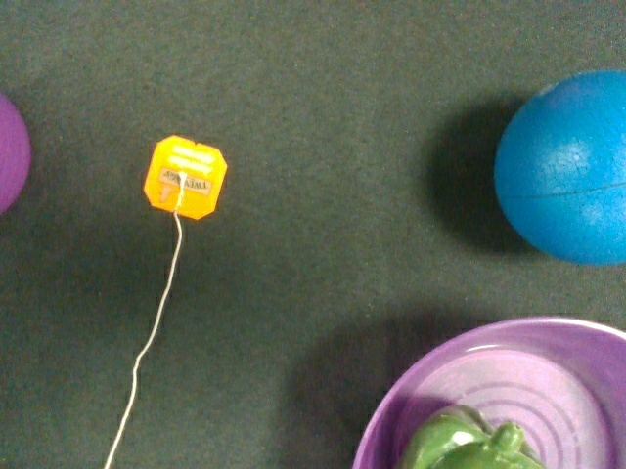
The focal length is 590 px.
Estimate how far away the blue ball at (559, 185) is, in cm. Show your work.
Actual size ≈ 5.6 cm
Edges: (559, 82), (559, 258)
Size in pixels = 258 − 82 = 176 px
Depth = focal length × actual size / size in pixels = 590 × 5.6 / 176 = 18.8 cm
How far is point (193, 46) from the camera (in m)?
0.23
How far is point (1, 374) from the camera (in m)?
0.23
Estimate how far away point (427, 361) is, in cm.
18.4
